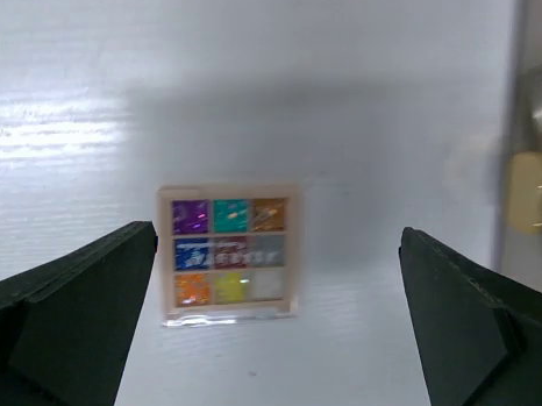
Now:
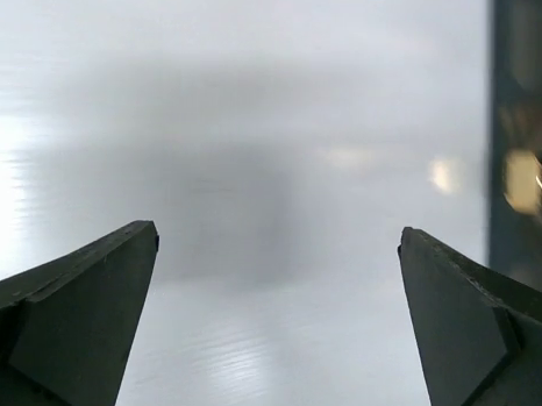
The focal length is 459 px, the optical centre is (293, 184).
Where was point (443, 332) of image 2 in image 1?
on the gripper
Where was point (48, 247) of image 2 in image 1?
hidden
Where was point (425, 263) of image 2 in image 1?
on the gripper
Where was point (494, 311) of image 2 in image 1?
on the gripper
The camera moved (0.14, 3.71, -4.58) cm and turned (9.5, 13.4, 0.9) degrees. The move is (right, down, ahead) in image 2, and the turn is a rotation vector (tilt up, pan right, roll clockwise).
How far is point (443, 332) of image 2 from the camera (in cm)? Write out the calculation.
In image 1: it moves with the camera, so can't triangulate
Estimated depth ≈ 10.5 cm
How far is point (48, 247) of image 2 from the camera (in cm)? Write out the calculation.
In image 1: hidden, so can't triangulate
Estimated depth ≈ 23.9 cm
